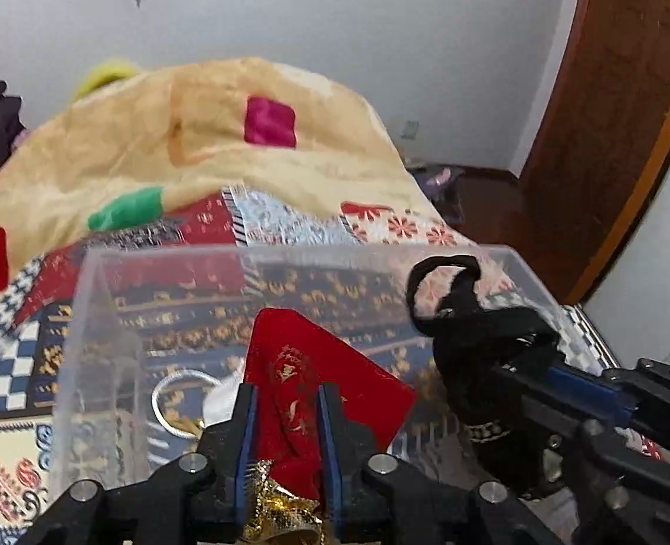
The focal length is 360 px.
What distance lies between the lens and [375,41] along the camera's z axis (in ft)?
4.129

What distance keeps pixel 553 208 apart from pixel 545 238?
0.259 meters

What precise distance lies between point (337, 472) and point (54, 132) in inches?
24.91

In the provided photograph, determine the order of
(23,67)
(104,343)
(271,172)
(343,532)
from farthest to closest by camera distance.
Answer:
(23,67)
(271,172)
(104,343)
(343,532)

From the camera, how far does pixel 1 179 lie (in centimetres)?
37.0

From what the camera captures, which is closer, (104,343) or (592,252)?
(104,343)

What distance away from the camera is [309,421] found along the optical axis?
109 mm

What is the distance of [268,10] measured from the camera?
3.395 feet

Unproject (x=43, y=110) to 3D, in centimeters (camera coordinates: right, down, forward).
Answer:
(-102.1, -62.6, 90.0)

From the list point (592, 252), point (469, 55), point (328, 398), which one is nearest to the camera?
point (328, 398)

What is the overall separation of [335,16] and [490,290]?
1.331 meters

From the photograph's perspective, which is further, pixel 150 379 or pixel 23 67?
pixel 23 67

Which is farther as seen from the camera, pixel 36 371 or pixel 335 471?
pixel 36 371

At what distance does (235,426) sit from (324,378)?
4.5 cm

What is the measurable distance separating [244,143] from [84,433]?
478 millimetres

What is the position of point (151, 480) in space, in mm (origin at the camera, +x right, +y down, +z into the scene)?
(-39, 45, 62)

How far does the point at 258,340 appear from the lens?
0.128 metres

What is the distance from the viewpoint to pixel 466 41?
1.366m

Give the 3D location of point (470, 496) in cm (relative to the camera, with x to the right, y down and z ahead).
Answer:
(3.1, 4.7, 6.4)

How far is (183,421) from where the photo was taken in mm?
162

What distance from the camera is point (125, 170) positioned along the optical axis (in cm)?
43.4

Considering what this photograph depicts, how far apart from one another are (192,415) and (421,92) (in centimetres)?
168.4

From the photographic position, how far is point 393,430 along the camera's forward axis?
0.125 metres
